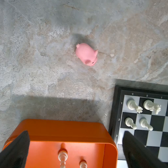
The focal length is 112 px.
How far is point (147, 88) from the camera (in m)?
0.243
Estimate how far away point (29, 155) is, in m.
0.226
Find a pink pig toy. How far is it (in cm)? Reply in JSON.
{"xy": [86, 54], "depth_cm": 20.0}
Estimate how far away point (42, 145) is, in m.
0.228
